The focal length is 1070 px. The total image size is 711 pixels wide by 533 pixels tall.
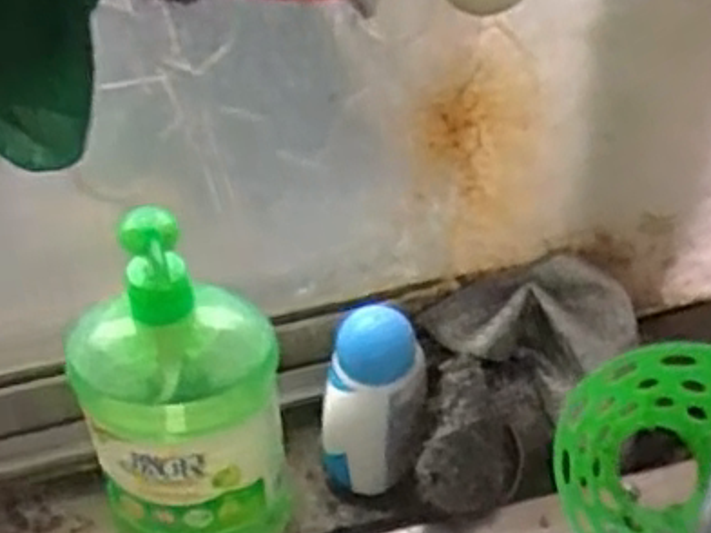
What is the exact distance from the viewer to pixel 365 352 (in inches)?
27.86

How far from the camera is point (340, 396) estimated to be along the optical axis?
2.284 ft

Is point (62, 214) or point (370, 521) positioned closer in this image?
point (370, 521)

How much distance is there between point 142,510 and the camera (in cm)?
66.5

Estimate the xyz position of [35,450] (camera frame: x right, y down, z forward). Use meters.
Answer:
(-0.222, 0.128, 0.740)

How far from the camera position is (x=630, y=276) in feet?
2.61

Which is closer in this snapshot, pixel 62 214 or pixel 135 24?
pixel 135 24

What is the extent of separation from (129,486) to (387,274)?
22.4 centimetres

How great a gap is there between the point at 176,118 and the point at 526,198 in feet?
0.86

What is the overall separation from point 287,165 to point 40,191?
186 millimetres

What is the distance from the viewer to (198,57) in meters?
0.73

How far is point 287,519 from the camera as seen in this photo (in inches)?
28.93

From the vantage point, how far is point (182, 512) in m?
0.67

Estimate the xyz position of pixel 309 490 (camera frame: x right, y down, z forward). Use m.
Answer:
(-0.033, 0.159, 0.754)

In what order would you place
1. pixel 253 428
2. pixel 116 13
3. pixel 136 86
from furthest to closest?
pixel 136 86 → pixel 116 13 → pixel 253 428

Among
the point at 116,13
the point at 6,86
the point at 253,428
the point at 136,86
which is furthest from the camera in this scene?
the point at 136,86

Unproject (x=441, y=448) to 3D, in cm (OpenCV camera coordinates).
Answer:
(5.4, 11.5, 67.0)

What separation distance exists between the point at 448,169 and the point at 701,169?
0.17 metres

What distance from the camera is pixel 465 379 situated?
0.70 metres

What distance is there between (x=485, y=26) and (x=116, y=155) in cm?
32.8

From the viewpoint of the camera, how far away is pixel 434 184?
0.70 metres

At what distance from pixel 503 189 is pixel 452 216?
38 millimetres
